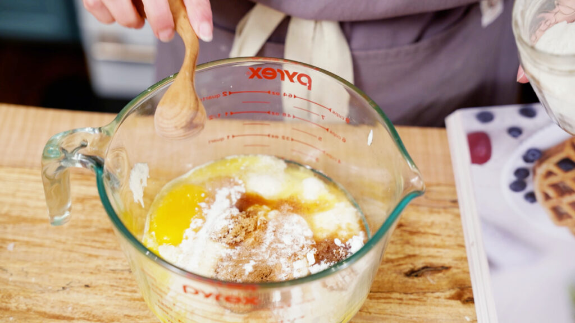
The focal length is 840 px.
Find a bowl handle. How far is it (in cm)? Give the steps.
Location: (65, 158)
Edges: (50, 222), (88, 128)
Size in pixels = sqrt((88 - 50)^2 + (222 - 128)^2) = 101 px
Actual size: about 6.9 cm
Depth = focal length * actual size / size in pixels = 840 * 6.9 / 101 = 57.4 cm
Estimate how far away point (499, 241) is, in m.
0.645
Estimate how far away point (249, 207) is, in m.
0.626
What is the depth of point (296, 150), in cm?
69.4
